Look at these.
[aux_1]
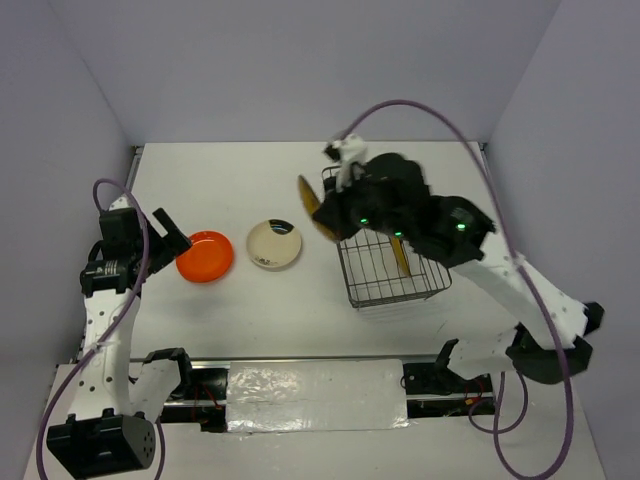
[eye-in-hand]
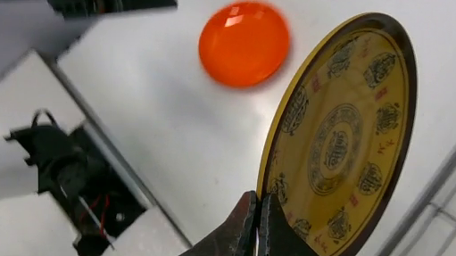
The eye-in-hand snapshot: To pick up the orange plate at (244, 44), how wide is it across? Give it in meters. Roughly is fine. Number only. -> 0.15
